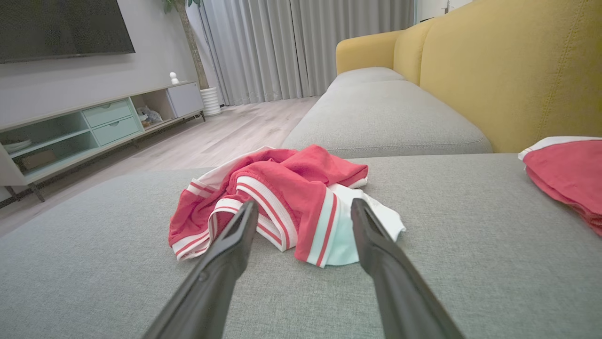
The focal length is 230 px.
The real-world distance between pixel (x=283, y=55) and pixel (x=304, y=66) is approximately 0.4 m.
The range from the camera to pixel (x=283, y=55) is 3.3 m.
Pixel (x=147, y=210) is at a depth of 0.3 m.
The estimated depth of pixel (x=304, y=66) from the camera is 3.4 m.
Pixel (x=178, y=54) has a depth from the camera of 2.9 m.
Of pixel (x=250, y=285) and pixel (x=137, y=165), the shallower in depth is pixel (x=250, y=285).
The vector from pixel (x=178, y=54) to pixel (x=147, y=210) has a length of 3.4 m.
The straight-line distance between pixel (x=250, y=285) and pixel (x=306, y=43) is 3.7 m.
